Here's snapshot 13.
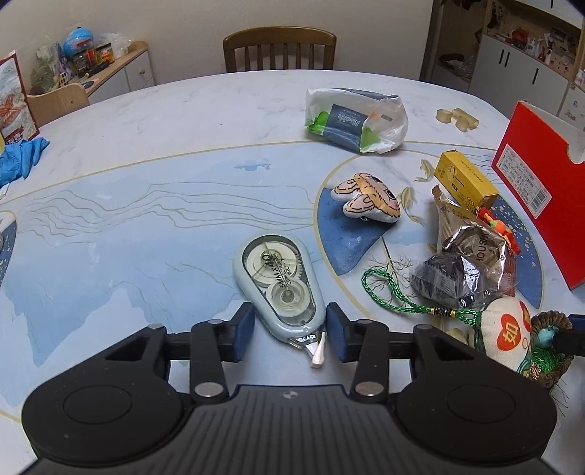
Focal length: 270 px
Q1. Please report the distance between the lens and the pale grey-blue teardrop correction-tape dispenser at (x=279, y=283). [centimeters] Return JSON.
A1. {"result_cm": 15.7}

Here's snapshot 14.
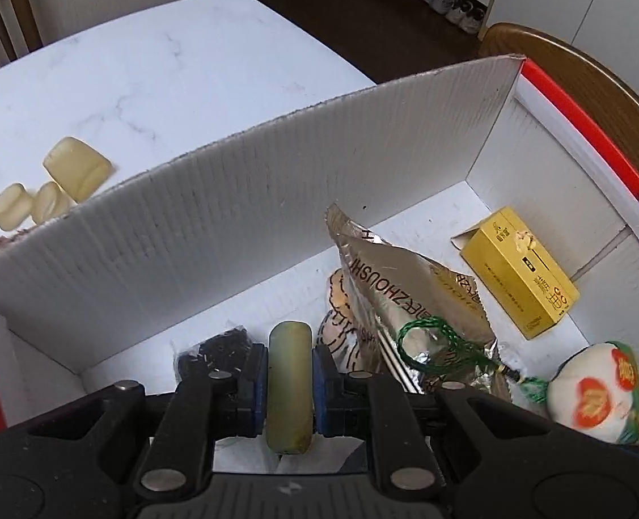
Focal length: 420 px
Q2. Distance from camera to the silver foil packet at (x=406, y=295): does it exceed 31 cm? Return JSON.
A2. {"result": false}

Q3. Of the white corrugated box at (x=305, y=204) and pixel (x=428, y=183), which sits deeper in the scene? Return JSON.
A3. {"result": "pixel (x=428, y=183)"}

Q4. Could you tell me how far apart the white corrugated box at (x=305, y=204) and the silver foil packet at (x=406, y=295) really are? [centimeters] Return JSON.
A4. {"result_cm": 6.5}

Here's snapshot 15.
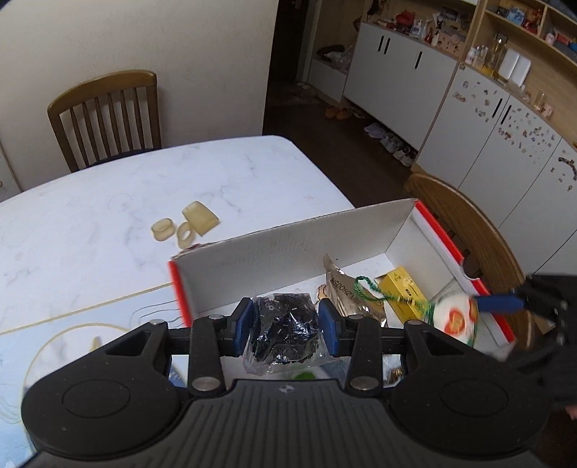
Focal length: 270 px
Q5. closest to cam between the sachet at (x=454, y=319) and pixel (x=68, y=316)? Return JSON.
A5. {"result": "sachet at (x=454, y=319)"}

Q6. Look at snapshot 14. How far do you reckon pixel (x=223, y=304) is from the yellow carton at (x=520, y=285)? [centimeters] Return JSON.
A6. {"result_cm": 16.4}

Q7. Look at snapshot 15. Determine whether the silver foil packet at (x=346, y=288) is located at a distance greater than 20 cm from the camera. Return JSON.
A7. {"result": true}

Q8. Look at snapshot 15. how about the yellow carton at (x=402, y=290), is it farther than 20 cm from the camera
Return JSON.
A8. {"result": true}

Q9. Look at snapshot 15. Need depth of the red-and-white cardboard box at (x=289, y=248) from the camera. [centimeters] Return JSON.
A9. {"result_cm": 26.6}

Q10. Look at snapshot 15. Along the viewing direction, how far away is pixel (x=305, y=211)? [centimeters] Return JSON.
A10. {"result_cm": 41.3}

